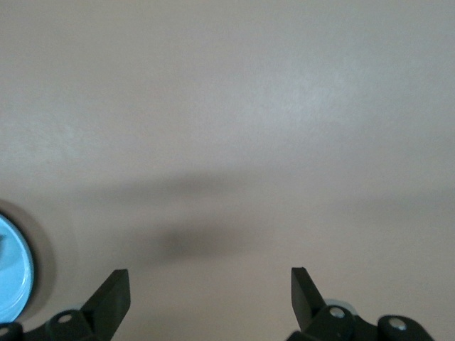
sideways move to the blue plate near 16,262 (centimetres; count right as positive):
-29.0
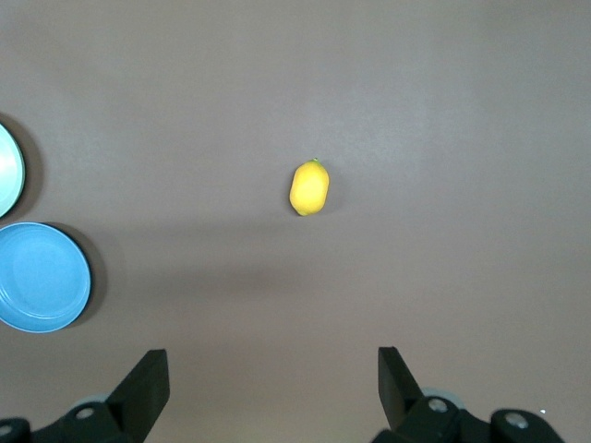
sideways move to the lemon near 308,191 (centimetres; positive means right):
+3.2
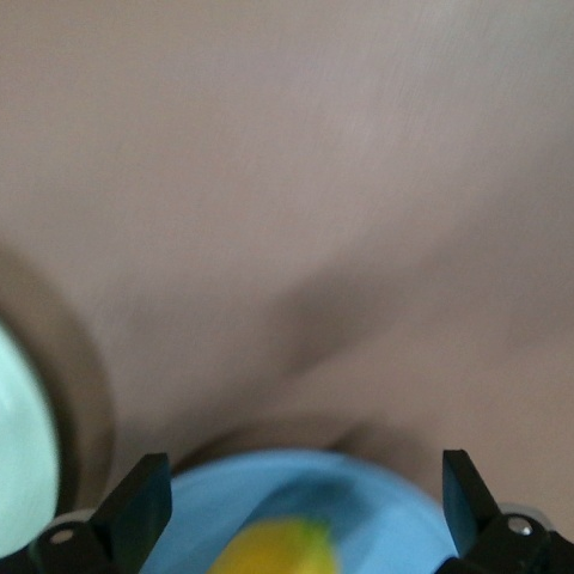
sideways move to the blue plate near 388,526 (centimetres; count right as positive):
+3.5
